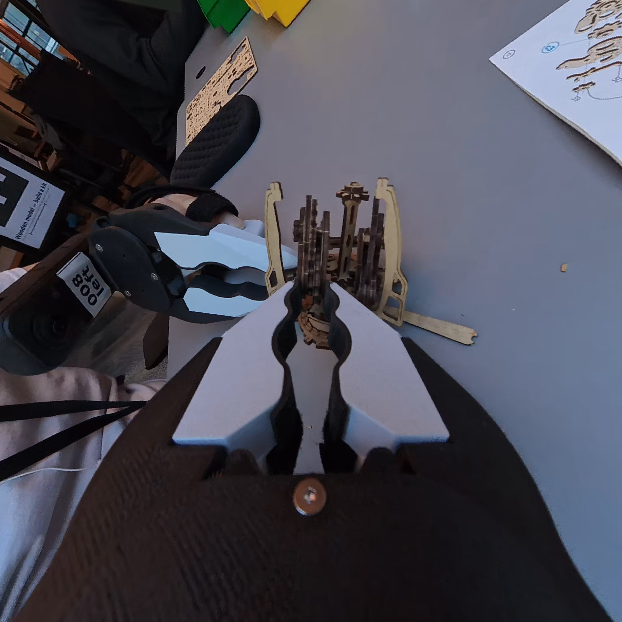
Operator: what is distance of the spot at (424, 402) to the camera
In inches, please. No need to be exact.
Robot: Maybe 3 inches.
Operator: Could you tell me how far apart the spot at (208, 242) and the flat grey counter seen at (447, 157) really are? In inches, please. No need to be exact.
Robot: Estimated: 7 inches.
Operator: Length of the straight line joining the spot at (424, 402) and the spot at (348, 266)? In inches, please. No need to be exact.
Robot: It comes to 3 inches.
Operator: Distance of the spot at (208, 242) from the lens? In inches, please. No need to be exact.
Robot: Looks like 7 inches.
Operator: Checking: how far is the flat grey counter seen at (447, 157) from my camera right now? In inches, please. No need to be exact.
Robot: Its depth is about 7 inches.
